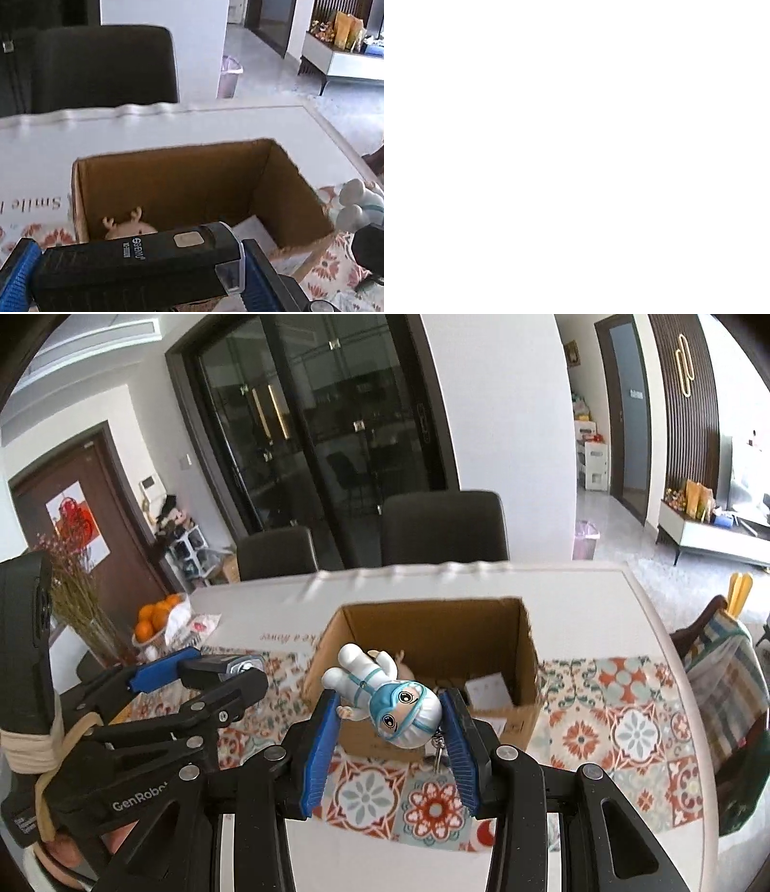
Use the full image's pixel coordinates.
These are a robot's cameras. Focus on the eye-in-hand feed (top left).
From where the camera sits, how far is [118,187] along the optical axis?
0.364 metres

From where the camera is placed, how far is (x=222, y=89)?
2.076 metres

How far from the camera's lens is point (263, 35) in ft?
11.390

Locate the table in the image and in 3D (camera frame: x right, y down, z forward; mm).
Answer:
(194, 122), at (7, -69, 675)

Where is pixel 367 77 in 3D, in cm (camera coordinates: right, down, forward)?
(152.9, -65.3, 248.2)

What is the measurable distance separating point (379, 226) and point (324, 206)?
0.650 feet

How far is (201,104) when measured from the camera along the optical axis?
0.731 metres

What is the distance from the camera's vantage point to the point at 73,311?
3.83 inches

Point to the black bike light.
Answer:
(136, 271)

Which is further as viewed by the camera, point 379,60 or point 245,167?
point 379,60

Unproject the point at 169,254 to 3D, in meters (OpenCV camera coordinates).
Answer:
(-0.007, 0.032, 0.105)

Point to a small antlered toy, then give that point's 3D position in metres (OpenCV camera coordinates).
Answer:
[122, 226], at (-0.081, 0.084, 0.379)

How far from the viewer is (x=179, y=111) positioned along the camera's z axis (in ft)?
2.299

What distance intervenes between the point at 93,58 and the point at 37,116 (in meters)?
0.238

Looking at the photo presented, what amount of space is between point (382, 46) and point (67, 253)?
301.7 centimetres

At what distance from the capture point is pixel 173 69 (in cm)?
84.5

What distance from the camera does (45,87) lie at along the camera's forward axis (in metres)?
0.777

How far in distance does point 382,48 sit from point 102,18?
7.685ft

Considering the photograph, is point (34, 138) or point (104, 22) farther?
point (104, 22)

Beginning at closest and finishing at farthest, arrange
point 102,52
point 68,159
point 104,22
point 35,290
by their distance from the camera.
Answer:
1. point 35,290
2. point 68,159
3. point 102,52
4. point 104,22
